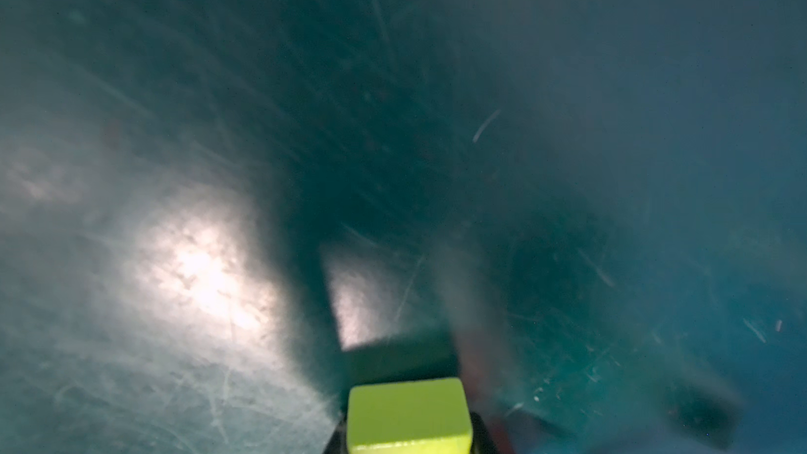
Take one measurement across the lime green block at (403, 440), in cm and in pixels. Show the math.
Physical size ≈ 2.9 cm
Edges: (347, 440), (471, 440)
Size in pixels = 471 − 347 = 124 px
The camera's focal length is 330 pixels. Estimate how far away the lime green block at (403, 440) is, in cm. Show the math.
Distance from the camera = focal length × physical size ÷ size in pixels = 330 × 2.9 ÷ 124 = 7.7 cm
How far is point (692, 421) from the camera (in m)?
0.142
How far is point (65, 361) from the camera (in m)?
0.066
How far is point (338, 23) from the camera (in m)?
0.047
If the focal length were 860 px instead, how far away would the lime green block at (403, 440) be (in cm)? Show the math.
Distance from the camera = focal length × physical size ÷ size in pixels = 860 × 2.9 ÷ 124 = 20.1 cm
